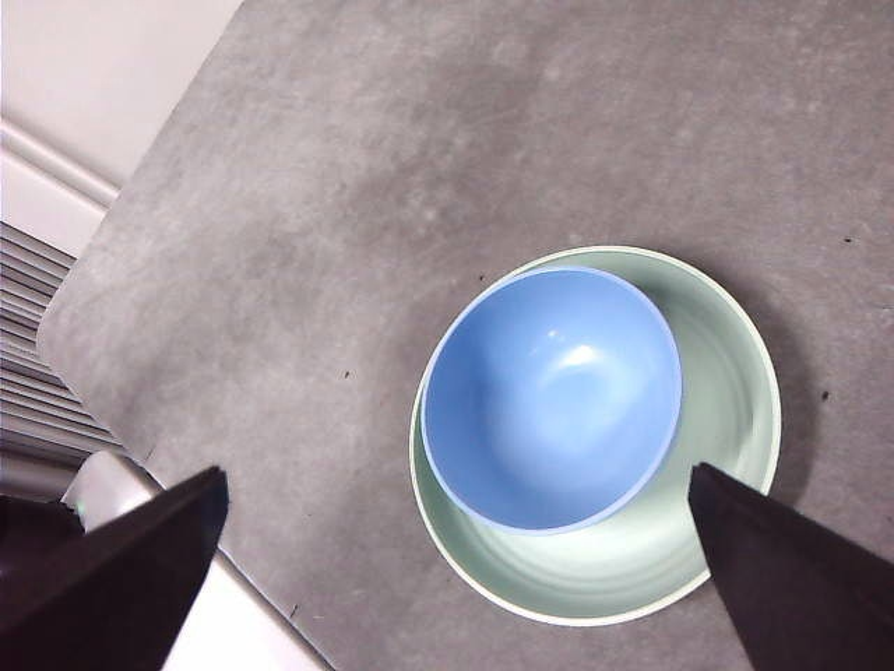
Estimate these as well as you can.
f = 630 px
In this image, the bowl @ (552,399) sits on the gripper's right.
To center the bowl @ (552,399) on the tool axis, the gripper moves 0.05 m right and 0.10 m down.
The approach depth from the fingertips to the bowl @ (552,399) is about 0.22 m.
